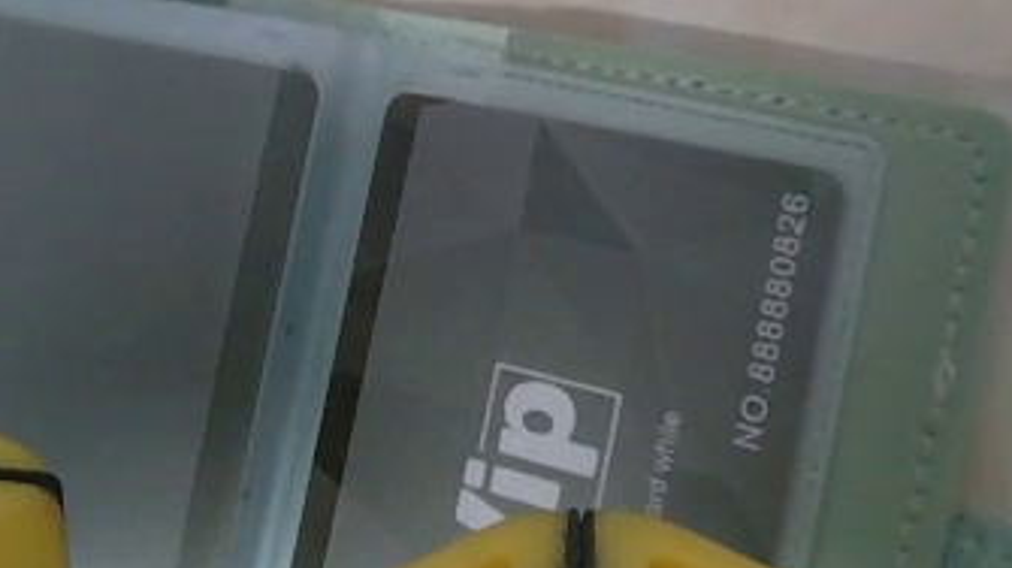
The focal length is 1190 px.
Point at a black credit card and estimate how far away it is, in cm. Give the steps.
Position in the image: (587, 306)
Edge pixels: (340, 347), (799, 435)
Apparent span = √((799 − 340)² + (435 − 347)²) = 467 px
True span ≈ 5.5 cm
Depth = focal length × true span / apparent span = 1190 × 5.5 / 467 = 14.0 cm
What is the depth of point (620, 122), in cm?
14.0
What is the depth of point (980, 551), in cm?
12.4
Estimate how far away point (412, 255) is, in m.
0.141
